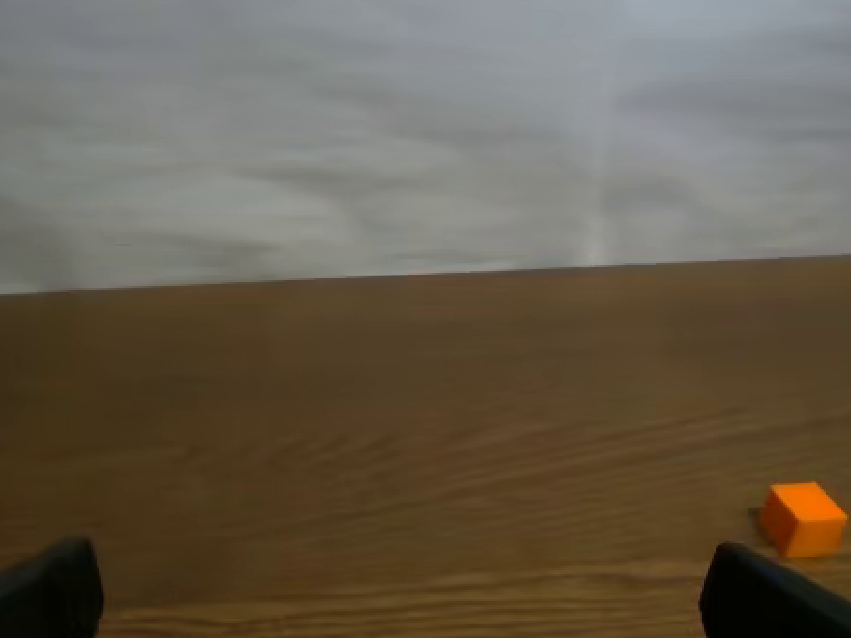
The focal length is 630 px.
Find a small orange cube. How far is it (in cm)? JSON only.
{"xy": [801, 513], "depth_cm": 31.3}
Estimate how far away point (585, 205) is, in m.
0.63
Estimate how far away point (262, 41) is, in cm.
53.6
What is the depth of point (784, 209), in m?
0.66
